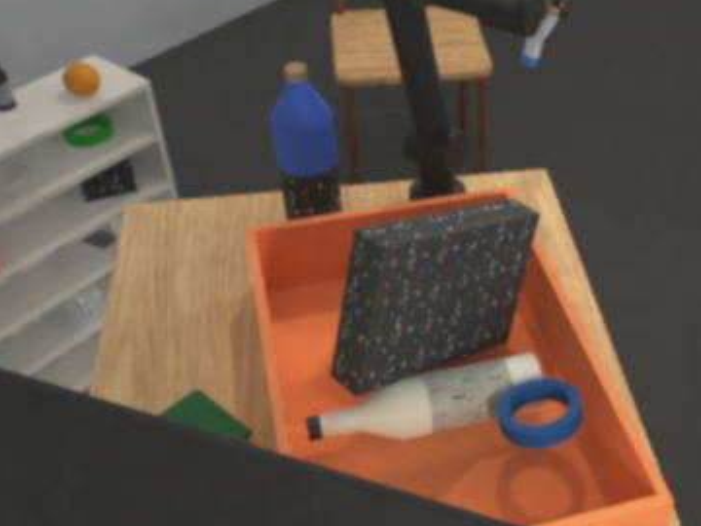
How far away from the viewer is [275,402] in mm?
1146

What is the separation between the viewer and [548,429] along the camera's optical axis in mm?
1096

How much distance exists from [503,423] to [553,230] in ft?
1.642

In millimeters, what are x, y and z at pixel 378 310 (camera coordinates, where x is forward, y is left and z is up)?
(1125, -35, -56)

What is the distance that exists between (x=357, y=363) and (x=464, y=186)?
53.2 centimetres

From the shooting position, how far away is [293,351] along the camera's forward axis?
4.498ft

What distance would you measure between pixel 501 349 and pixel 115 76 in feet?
4.175

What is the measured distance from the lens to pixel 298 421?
1272 millimetres

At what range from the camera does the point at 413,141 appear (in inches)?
59.64

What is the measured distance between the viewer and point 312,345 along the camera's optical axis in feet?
4.516

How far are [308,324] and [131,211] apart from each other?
42.3 cm

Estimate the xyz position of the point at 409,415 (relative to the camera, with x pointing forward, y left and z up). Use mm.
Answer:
(1183, -75, -190)

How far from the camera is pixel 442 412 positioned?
3.895 ft

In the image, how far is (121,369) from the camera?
1.379 metres
